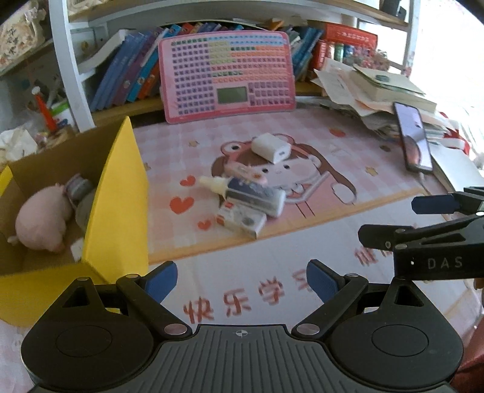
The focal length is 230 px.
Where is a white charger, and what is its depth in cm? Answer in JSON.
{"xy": [271, 149], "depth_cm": 35.0}
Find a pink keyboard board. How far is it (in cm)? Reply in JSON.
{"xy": [227, 75], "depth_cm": 45.7}
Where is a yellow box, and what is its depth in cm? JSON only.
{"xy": [121, 193], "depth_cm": 19.4}
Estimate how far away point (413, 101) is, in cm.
37.2
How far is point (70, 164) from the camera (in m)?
0.251
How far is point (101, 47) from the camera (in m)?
0.348
